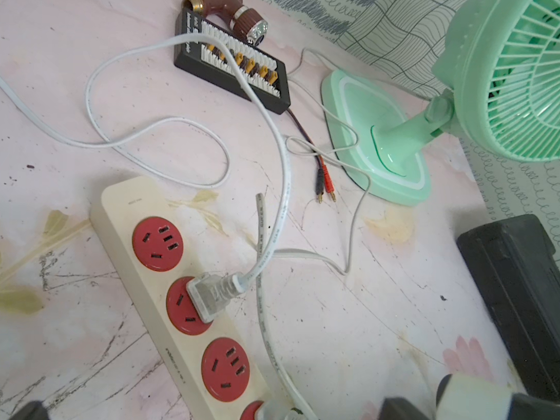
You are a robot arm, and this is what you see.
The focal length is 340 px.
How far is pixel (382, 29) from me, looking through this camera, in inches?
Around 25.9 in.
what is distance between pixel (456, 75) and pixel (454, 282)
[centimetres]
Close to 28.0 cm.
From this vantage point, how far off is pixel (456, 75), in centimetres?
I'd say 38.3 cm.
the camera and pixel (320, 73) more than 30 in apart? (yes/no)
No
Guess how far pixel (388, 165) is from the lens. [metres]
Looks like 0.508 m.
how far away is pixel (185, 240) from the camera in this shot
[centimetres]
It's about 24.1 cm away.
